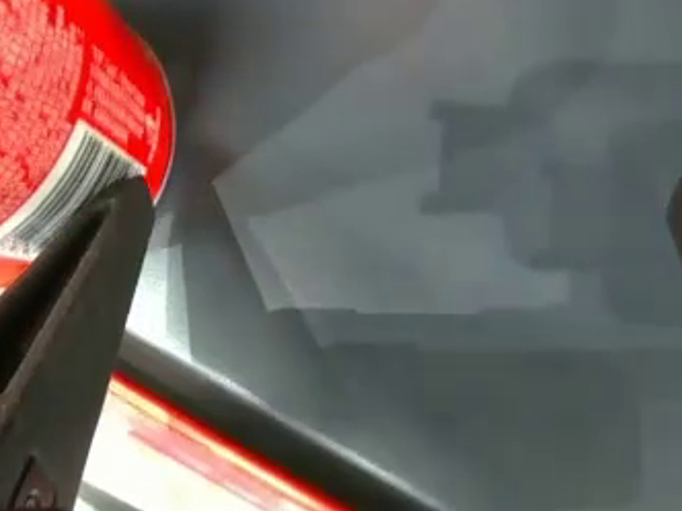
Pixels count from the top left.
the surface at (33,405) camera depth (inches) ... 3.3
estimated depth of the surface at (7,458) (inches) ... 3.0
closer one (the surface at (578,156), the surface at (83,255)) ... surface at (83,255)
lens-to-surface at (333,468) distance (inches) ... 5.8
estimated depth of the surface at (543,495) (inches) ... 5.7
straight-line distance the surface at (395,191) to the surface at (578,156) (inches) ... 1.7
